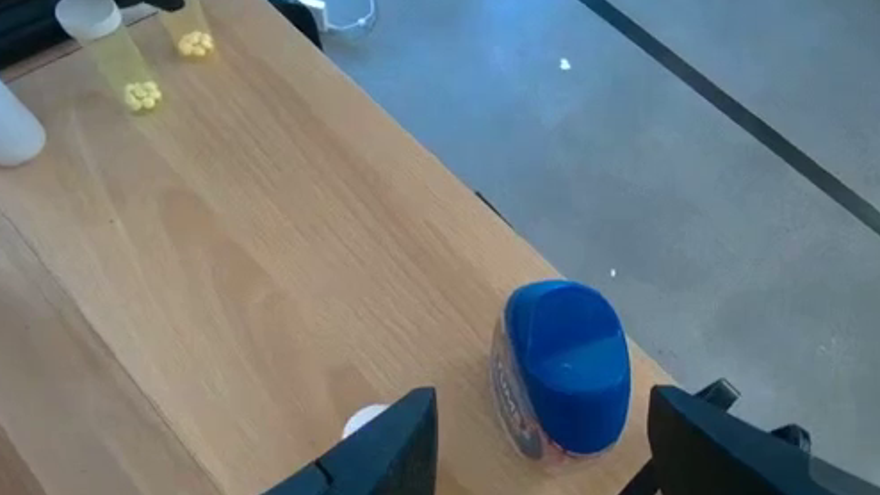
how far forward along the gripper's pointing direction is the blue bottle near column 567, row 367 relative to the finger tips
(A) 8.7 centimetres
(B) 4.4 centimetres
A
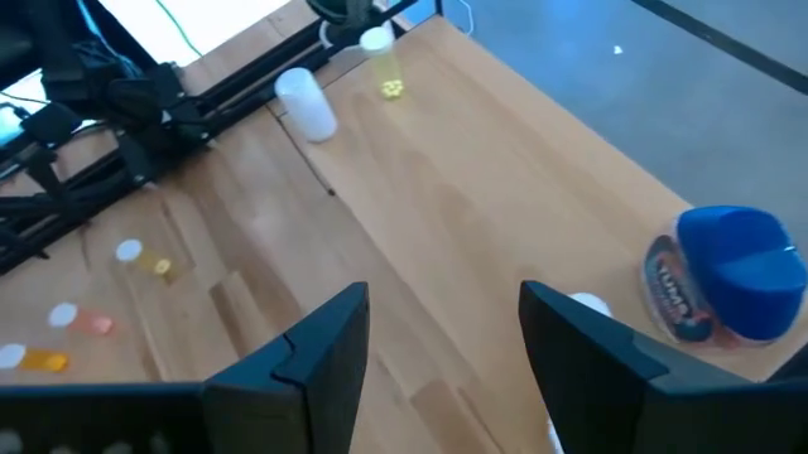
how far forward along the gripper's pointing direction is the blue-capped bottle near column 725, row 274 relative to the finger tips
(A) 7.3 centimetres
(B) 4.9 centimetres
A
